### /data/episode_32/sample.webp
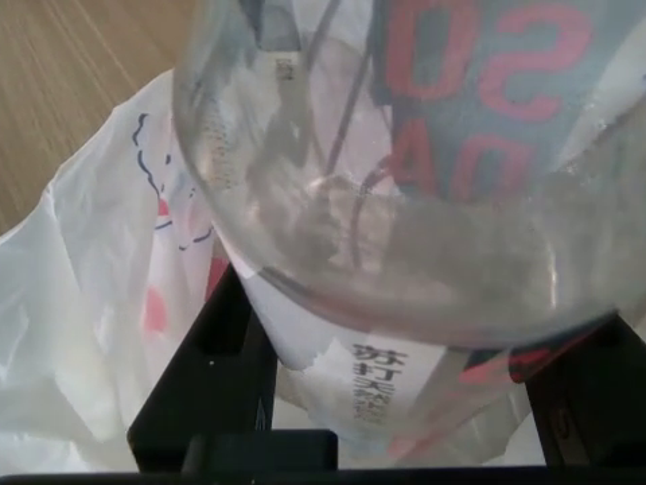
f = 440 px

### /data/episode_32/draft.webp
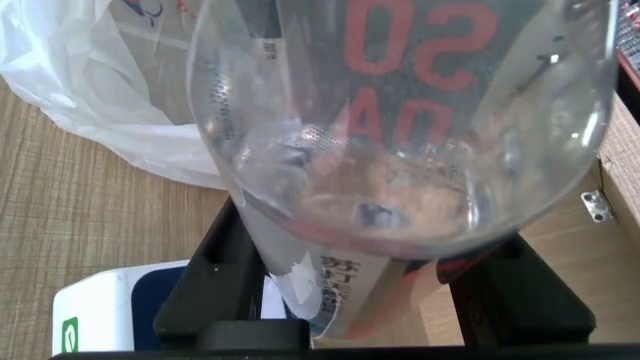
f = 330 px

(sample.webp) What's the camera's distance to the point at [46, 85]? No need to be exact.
About 11 inches.
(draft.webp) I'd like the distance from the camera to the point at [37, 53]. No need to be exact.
About 7 inches.
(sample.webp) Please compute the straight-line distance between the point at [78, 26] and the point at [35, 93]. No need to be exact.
About 3 inches.
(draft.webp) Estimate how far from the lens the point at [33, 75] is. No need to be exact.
About 7 inches.
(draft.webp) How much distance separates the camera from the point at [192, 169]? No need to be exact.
About 9 inches.
